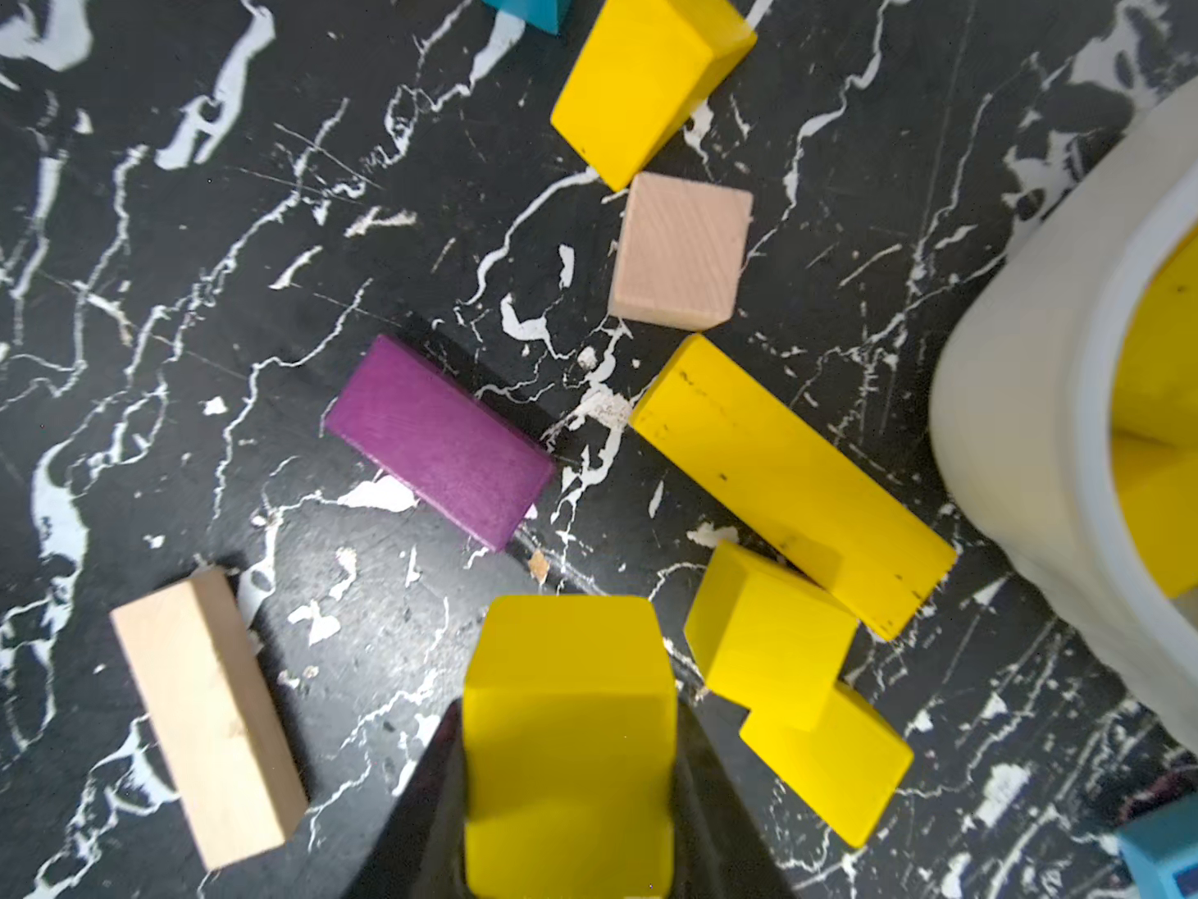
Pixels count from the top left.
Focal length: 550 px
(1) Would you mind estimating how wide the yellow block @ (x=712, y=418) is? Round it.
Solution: 1 in
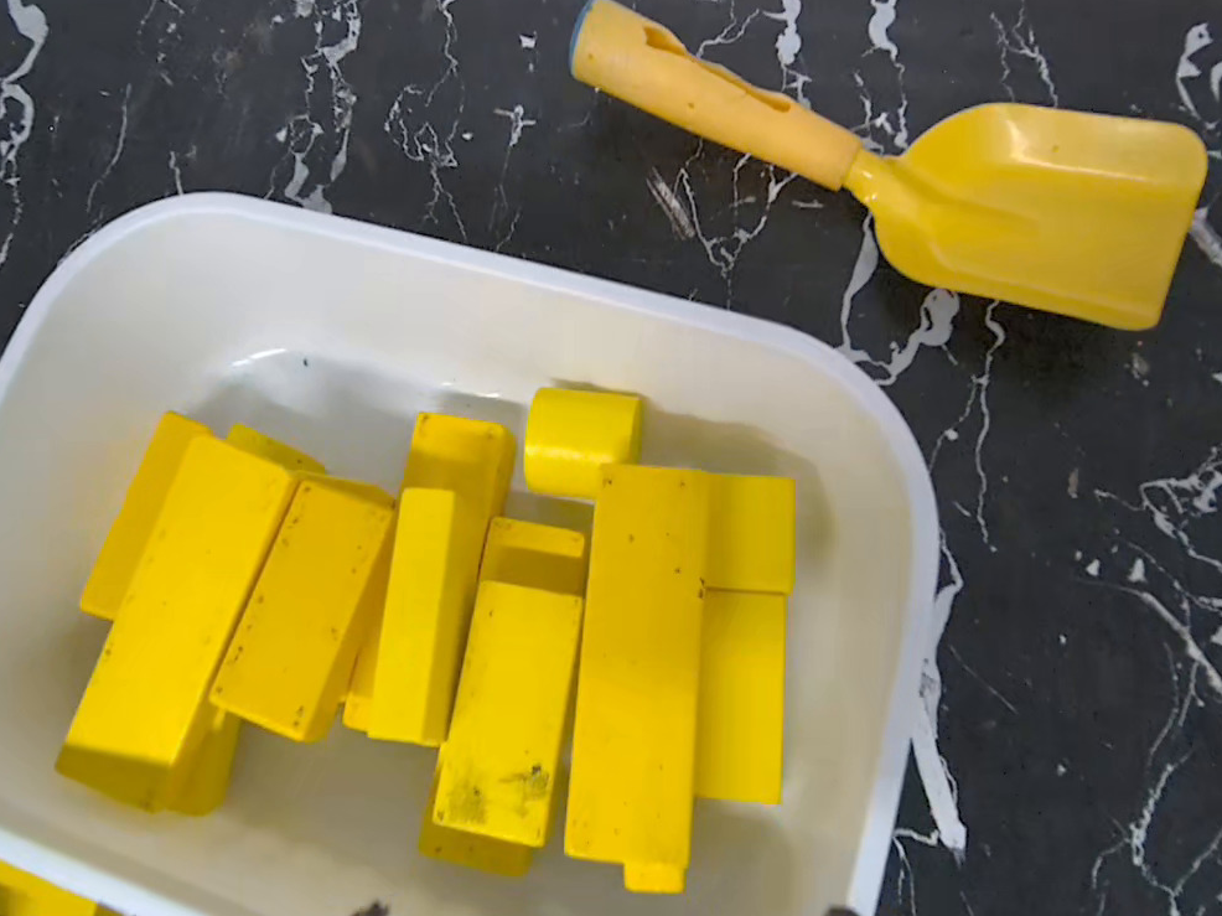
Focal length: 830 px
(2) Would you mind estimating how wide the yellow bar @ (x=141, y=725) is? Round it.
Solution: 1 in
